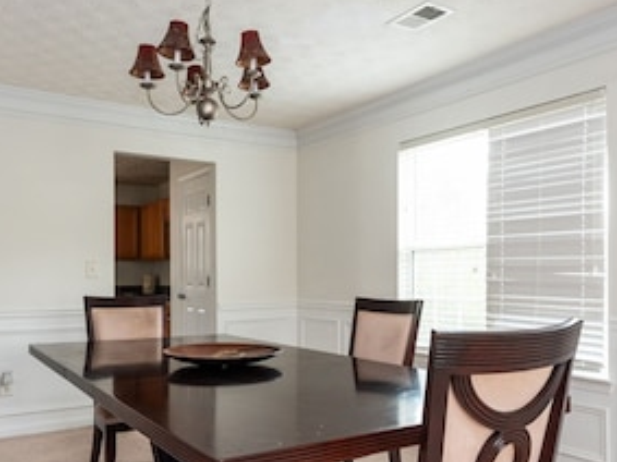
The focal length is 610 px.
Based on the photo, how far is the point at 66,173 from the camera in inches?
180

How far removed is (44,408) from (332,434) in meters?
3.65

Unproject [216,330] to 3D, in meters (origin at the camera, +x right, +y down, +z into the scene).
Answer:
(-0.76, 0.84, 5.10)

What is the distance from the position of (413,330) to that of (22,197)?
3.01 m

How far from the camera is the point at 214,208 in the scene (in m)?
5.20

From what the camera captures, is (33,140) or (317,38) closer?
(317,38)

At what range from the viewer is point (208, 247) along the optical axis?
211 inches

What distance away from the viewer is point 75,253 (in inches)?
180

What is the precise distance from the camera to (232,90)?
4.33m

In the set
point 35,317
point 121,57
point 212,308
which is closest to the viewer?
point 121,57

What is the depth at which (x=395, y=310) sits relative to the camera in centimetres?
302

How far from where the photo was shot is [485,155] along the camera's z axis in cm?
383

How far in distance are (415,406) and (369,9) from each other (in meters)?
2.12

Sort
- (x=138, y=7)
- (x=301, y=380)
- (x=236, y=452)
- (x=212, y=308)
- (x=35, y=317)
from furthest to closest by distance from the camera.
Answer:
(x=212, y=308)
(x=35, y=317)
(x=138, y=7)
(x=301, y=380)
(x=236, y=452)

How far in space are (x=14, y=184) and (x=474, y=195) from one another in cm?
314

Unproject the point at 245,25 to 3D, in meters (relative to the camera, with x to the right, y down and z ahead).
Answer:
(-0.32, -1.04, 3.24)

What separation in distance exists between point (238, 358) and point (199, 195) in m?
3.45

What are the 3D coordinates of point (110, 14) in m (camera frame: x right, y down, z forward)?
(-0.97, -1.05, 3.13)

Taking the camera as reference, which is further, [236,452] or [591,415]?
[591,415]

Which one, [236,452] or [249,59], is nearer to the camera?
[236,452]

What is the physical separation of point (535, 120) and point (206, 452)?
9.67ft

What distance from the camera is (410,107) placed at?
4.37 meters

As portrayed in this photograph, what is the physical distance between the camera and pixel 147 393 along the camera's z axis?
5.94 ft
